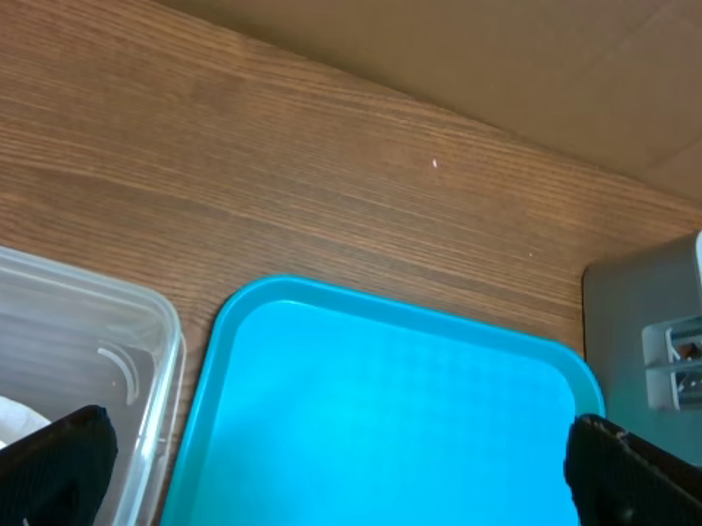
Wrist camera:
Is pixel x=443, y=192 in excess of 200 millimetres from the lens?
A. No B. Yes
B
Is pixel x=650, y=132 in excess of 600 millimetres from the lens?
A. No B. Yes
A
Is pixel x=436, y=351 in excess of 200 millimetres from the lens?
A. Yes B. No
A
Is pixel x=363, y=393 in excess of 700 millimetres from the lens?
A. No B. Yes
A
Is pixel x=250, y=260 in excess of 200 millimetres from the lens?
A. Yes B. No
A
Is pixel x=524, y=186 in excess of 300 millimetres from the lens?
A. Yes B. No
A
